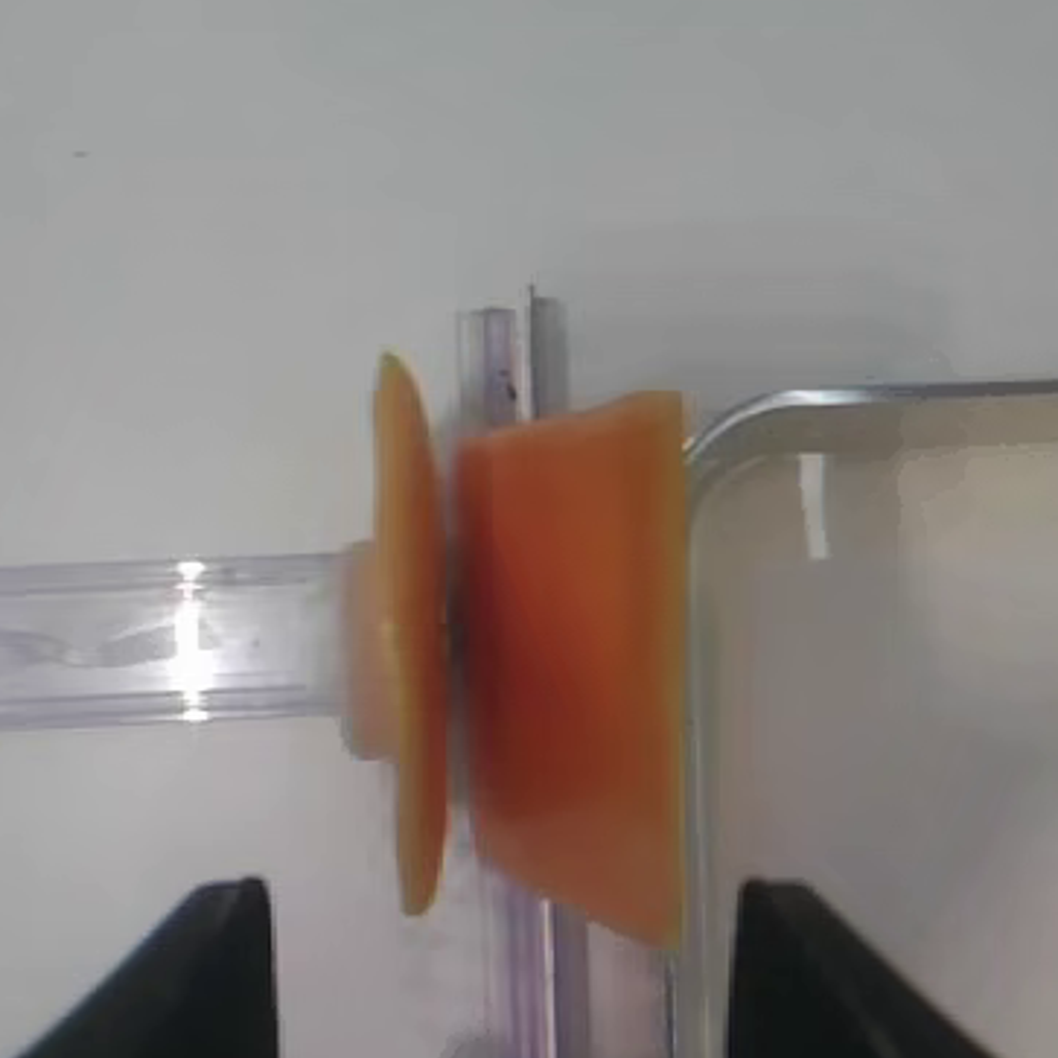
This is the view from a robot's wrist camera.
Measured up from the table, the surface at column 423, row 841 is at 9.6 cm.
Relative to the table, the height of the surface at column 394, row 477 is 9.6 cm.
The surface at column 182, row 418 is 0.0 cm above the table.
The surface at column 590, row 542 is 7.1 cm above the table.
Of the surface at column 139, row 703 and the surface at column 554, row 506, the surface at column 554, row 506 is higher.
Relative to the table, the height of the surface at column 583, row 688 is 6.8 cm.
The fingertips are 18.1 cm off the table.
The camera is 30.0 cm above the table.
